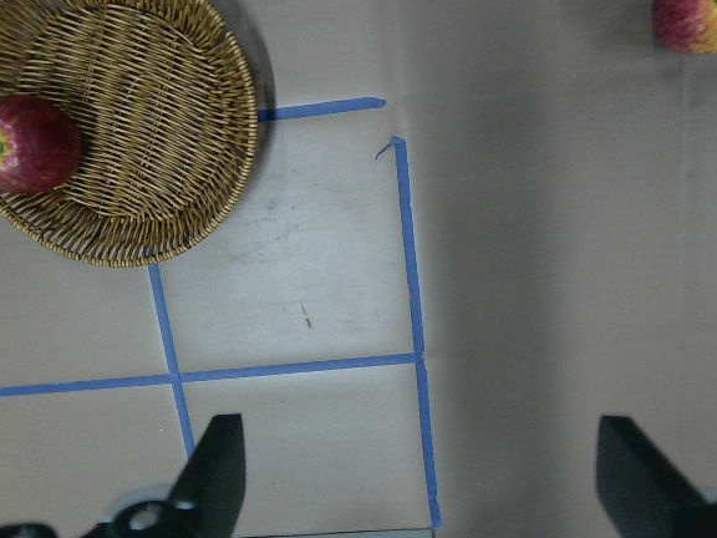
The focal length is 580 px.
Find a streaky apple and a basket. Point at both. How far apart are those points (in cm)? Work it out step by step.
Streaky apple: pixel (21, 145), depth ~ 43.2 cm
Basket: pixel (96, 30), depth ~ 47.3 cm
Difference across the image ~ 10.8 cm
Depth difference = 47.3 - 43.2 = 4.1 cm
Distance = sqrt(difference across the image**2 + depth difference**2) = sqrt(10.8**2 + 4.1**2) = 11.6 cm
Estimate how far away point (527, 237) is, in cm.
50.8
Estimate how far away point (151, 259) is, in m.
0.490
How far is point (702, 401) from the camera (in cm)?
53.9
